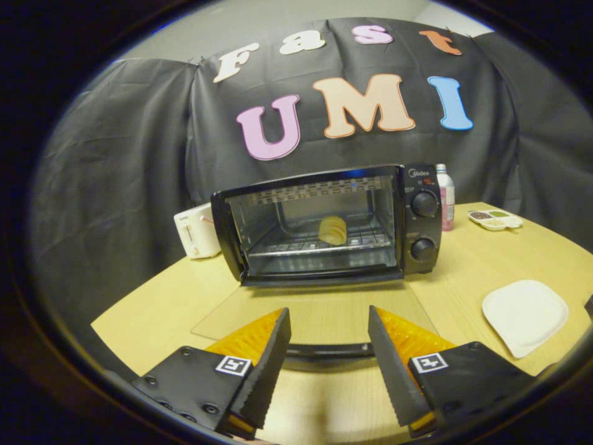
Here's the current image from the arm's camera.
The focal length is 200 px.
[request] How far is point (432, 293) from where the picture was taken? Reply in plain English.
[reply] Somewhere near 23.2 centimetres.
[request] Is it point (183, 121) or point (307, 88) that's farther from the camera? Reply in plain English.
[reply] Point (183, 121) is deeper.
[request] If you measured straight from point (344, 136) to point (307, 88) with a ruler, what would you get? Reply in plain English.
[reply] I get 29.5 centimetres.
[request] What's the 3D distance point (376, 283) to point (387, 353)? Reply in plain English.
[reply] It's about 24.2 centimetres.
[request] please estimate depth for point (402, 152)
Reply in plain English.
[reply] The camera is 62.8 centimetres from point (402, 152).
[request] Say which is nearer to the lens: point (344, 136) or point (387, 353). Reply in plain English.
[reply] Point (387, 353) is nearer.
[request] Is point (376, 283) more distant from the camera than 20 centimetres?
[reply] Yes
